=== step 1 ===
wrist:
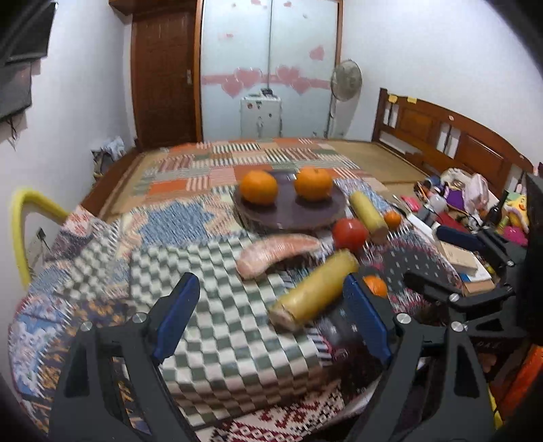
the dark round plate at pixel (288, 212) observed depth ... 0.34m
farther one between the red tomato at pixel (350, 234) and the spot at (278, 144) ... the spot at (278, 144)
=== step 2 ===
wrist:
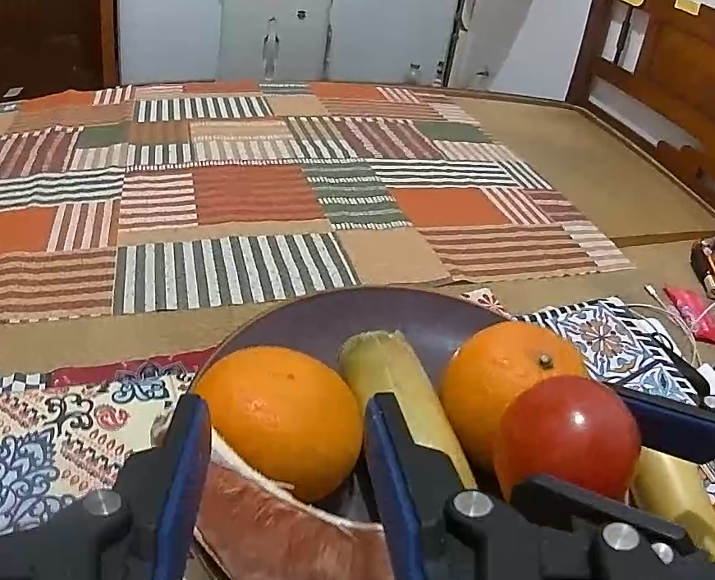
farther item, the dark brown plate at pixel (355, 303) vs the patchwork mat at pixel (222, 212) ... the patchwork mat
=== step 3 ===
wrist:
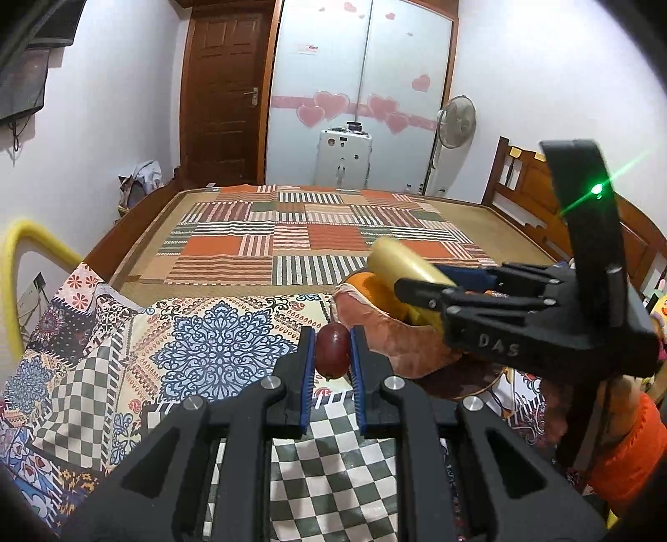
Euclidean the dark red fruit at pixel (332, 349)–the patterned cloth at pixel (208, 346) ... 0.16m
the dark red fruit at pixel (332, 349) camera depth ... 0.11m
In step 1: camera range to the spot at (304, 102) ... 2.05m
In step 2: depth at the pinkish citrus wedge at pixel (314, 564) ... 0.13m
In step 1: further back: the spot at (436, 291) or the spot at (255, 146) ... the spot at (255, 146)
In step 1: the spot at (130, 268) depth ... 0.23m
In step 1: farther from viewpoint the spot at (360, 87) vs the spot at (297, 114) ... the spot at (297, 114)
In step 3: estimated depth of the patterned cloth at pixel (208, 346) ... 0.21m
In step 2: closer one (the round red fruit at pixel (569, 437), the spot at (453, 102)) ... the round red fruit at pixel (569, 437)
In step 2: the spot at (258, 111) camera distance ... 1.00m
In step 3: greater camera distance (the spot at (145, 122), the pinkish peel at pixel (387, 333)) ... the spot at (145, 122)
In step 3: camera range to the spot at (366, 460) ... 0.14m
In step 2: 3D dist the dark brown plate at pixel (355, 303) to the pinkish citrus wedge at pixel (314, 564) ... 0.15m
